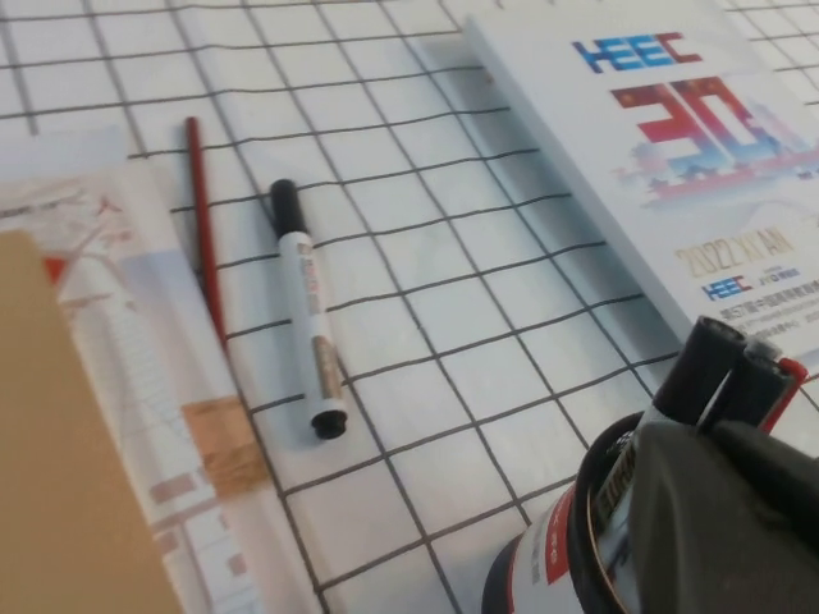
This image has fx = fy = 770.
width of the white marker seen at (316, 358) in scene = 1.5cm
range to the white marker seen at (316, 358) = 33.9cm
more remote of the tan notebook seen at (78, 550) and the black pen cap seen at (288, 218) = the black pen cap
